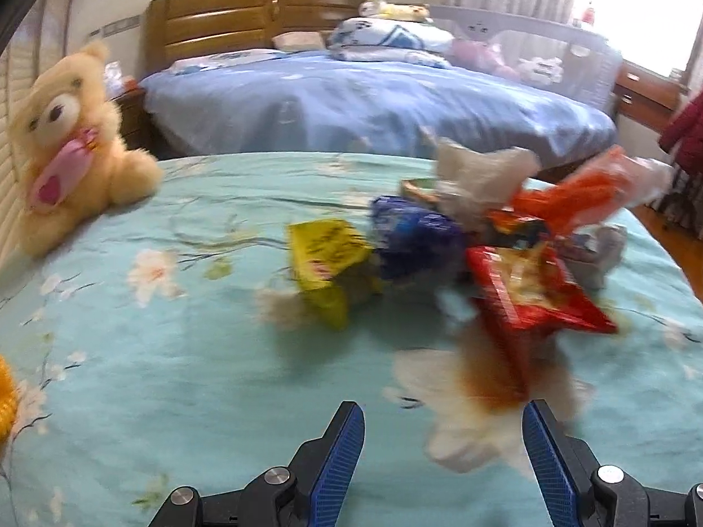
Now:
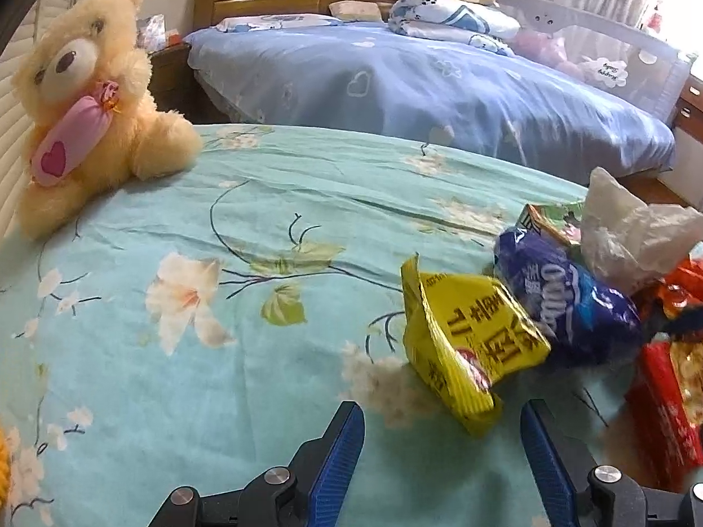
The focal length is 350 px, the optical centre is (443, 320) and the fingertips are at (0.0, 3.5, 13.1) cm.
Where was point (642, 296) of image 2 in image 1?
[482, 220]
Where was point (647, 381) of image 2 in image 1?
[473, 275]
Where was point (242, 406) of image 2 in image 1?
[187, 327]
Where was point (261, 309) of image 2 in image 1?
[204, 273]
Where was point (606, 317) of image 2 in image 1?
[422, 228]
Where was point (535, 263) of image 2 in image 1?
[386, 211]
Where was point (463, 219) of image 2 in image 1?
[358, 202]
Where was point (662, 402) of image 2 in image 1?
[489, 283]
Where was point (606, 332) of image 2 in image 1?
[423, 239]
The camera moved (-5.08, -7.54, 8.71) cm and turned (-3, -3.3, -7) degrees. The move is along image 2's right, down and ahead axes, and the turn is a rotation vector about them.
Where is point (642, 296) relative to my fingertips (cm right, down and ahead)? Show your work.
Same point in image 1: (482, 220)
Lens distortion: too large to triangulate
Depth by eye ≈ 15.9 cm
Right of the camera ≈ 10.3 cm
Down from the camera ≈ -1.2 cm
Offset = (right, down, depth) - fingertips = (10.3, -1.2, 15.9) - (0.0, 3.5, 13.1) = (10.3, -4.7, 2.8) cm
Between the fingers? no
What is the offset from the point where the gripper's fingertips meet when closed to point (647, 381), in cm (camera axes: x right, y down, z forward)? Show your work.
Same point in image 1: (473, 275)
Lens distortion: too large to triangulate
Depth by eye ≈ 13.6 cm
Right of the camera ≈ 9.1 cm
Down from the camera ≈ 2.8 cm
Offset = (right, down, depth) - fingertips = (9.1, 2.8, 13.6) - (0.0, 3.5, 13.1) = (9.1, -0.7, 0.5) cm
Between the fingers? no
